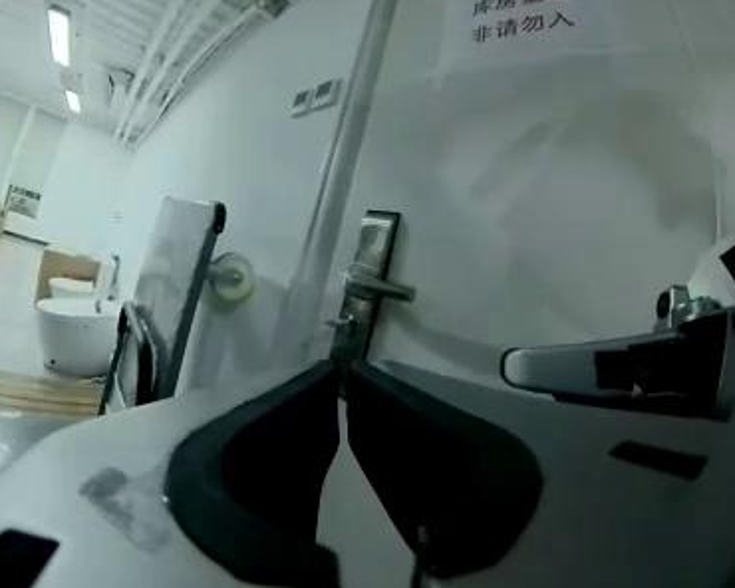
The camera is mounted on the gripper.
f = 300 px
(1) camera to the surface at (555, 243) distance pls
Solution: Depth: 35.2 centimeters.
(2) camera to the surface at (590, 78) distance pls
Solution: Depth: 30.4 centimeters.
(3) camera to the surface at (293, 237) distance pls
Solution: Depth: 70.9 centimeters.
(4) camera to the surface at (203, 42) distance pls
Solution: Depth: 136.8 centimeters.
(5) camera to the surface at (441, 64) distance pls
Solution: Depth: 44.7 centimeters.
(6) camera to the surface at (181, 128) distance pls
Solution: Depth: 181.5 centimeters.
